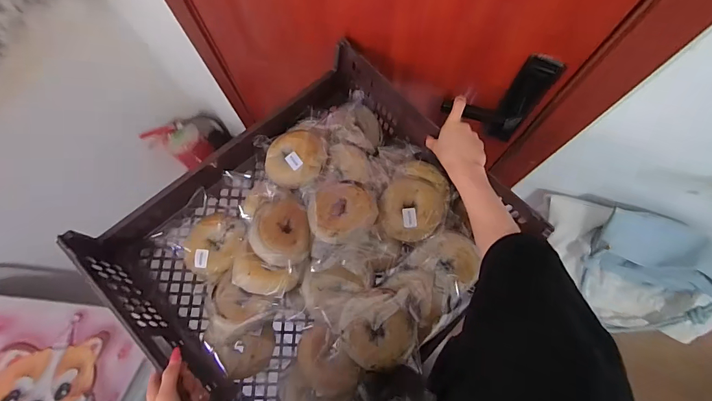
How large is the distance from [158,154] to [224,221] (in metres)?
0.722

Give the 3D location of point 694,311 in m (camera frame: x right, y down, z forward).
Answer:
(0.583, 0.191, 0.646)

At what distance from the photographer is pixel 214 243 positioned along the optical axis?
0.627 meters

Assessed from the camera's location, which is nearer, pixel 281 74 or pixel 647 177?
pixel 647 177

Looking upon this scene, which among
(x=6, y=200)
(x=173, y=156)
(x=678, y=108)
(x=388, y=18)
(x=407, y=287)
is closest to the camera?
(x=407, y=287)

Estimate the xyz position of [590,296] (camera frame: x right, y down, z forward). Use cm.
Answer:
(47.2, 19.4, 75.5)

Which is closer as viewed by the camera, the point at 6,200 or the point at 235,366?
the point at 235,366

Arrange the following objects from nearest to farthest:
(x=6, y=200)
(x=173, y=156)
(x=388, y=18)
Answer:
(x=388, y=18) < (x=6, y=200) < (x=173, y=156)

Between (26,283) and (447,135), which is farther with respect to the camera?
(26,283)

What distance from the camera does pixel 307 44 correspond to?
76.4cm

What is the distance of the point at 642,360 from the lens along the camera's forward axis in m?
1.004

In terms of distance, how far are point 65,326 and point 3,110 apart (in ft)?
1.795

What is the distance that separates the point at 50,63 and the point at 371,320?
2.963 feet

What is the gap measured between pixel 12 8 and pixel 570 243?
1.210 metres

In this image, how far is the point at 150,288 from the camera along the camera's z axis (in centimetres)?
59.4

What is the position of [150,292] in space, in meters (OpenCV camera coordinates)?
(-0.325, 0.146, 0.592)

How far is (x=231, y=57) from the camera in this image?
955 mm

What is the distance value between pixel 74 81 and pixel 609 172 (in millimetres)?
1248

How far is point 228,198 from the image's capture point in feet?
2.257

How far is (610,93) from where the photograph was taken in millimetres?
520

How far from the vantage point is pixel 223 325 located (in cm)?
53.0

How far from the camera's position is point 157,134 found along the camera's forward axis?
1182 millimetres

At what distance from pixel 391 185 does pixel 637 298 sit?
0.552 m
